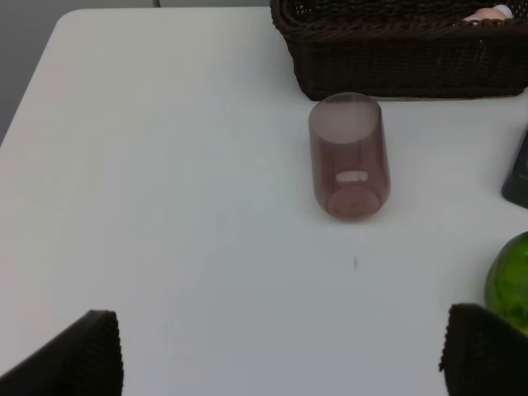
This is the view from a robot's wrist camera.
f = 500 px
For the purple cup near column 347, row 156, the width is 6 cm.
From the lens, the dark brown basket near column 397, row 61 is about 46 cm away.
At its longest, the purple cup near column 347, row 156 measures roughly 11 cm.
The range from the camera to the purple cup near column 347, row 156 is 40 cm.
